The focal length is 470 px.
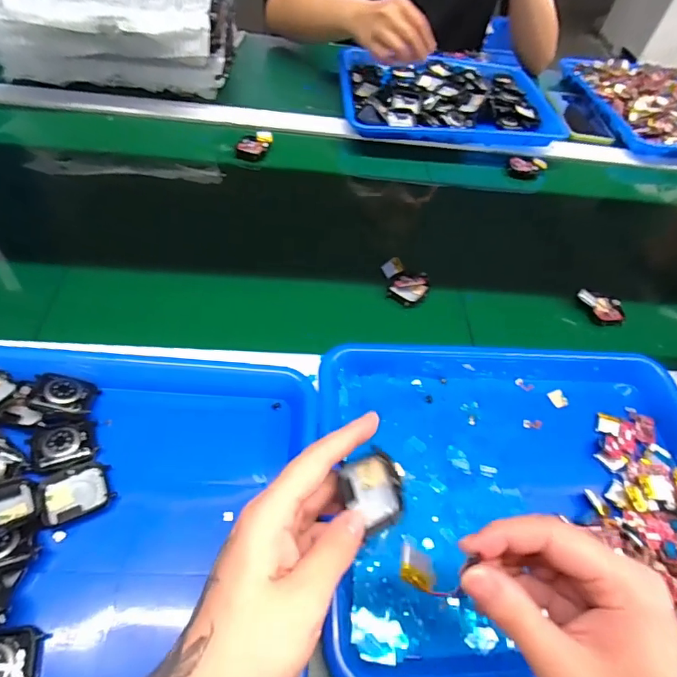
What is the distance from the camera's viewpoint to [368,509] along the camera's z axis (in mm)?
272

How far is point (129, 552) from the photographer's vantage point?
319mm

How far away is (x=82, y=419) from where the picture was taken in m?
0.355

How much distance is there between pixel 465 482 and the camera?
0.372 m

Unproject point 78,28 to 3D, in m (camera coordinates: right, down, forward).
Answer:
(-0.320, -0.381, 0.573)

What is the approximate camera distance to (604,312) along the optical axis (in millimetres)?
509

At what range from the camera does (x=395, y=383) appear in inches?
16.56

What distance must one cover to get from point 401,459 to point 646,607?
0.192 meters

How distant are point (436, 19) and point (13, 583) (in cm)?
102.9

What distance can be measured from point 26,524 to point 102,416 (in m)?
0.087

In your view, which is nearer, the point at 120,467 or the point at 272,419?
the point at 120,467

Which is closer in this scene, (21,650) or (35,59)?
(21,650)

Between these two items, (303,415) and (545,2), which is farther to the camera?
(545,2)

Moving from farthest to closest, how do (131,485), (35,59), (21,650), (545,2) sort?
(545,2)
(35,59)
(131,485)
(21,650)

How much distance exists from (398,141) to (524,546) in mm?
580

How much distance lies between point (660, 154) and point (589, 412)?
1.759 feet

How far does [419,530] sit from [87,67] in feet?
2.290

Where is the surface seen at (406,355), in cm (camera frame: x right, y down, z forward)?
(6.6, 1.6, 44.8)

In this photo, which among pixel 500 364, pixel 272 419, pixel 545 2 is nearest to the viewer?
pixel 272 419

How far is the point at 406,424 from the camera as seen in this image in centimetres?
39.1

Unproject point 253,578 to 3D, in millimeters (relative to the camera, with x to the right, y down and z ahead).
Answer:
(-38, 107, 207)

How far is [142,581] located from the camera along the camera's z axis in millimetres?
314

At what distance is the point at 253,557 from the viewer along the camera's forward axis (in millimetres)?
212
